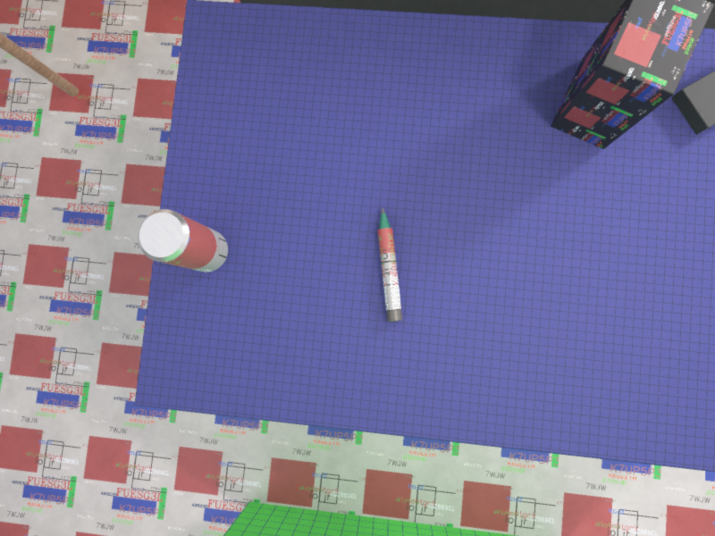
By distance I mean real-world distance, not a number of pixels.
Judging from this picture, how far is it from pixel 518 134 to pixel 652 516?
110.1 cm

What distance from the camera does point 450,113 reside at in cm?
65.2

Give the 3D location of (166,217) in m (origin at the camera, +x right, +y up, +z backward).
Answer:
(-0.190, 0.050, -0.525)

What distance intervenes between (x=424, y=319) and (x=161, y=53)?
1.213m

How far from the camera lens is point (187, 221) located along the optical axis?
534 mm

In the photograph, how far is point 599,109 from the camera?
21.90 inches

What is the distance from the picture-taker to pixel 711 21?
1.280m

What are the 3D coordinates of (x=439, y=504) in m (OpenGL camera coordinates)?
(0.201, -0.580, -1.294)

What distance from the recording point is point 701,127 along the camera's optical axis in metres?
0.615

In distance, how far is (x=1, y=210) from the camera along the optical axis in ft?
4.715

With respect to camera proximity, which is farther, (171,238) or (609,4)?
(609,4)

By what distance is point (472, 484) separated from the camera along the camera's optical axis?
1293 mm

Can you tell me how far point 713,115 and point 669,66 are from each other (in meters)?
0.179

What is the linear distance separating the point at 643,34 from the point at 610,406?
1.298ft

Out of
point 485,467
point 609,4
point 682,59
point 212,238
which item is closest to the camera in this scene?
point 682,59

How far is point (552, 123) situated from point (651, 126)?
0.120 m

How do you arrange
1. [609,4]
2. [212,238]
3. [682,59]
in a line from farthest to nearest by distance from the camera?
[609,4] > [212,238] > [682,59]

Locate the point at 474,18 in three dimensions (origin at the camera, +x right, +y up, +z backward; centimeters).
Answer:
(14.6, 31.3, -66.1)

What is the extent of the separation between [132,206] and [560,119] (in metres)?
1.160

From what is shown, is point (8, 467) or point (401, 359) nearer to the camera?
point (401, 359)

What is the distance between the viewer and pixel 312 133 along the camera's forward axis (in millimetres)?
661

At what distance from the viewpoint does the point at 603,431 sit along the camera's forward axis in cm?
60.7
